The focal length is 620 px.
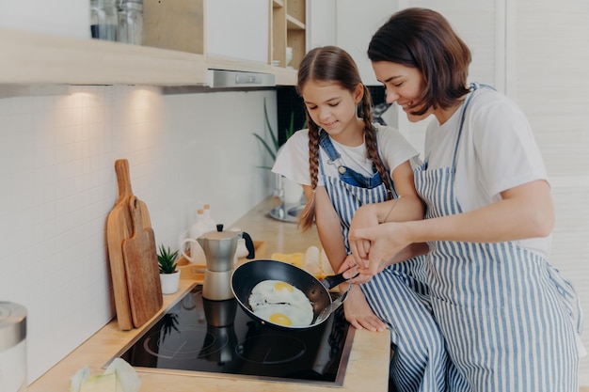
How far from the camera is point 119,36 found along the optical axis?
1065mm

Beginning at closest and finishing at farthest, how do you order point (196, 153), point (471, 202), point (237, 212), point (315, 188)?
point (471, 202) < point (315, 188) < point (196, 153) < point (237, 212)

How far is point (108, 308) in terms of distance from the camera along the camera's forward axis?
4.99 feet

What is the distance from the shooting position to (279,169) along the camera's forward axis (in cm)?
177

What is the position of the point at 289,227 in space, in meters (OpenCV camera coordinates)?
(-0.02, 0.14, 2.71)

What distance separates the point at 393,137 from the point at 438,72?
1.28 ft

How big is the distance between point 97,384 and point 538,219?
85cm

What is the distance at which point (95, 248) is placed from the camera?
1438 millimetres

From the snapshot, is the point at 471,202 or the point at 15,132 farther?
the point at 471,202

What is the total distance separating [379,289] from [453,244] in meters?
0.29

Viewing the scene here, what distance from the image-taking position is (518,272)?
137 cm

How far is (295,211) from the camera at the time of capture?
9.86 ft

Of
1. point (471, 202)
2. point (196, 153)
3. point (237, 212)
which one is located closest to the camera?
point (471, 202)

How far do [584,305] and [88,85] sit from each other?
2685 mm

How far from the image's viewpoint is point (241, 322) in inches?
62.1

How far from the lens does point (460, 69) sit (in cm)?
138

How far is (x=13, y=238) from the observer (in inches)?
44.1

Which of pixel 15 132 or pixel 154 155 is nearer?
pixel 15 132

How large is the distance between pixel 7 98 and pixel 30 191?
18 centimetres

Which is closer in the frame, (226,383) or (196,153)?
(226,383)

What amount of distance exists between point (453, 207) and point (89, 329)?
88 cm

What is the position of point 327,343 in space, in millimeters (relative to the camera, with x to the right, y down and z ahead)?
(79, 347, 1453)

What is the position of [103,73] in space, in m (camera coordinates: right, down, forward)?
(-0.23, -0.15, 0.75)
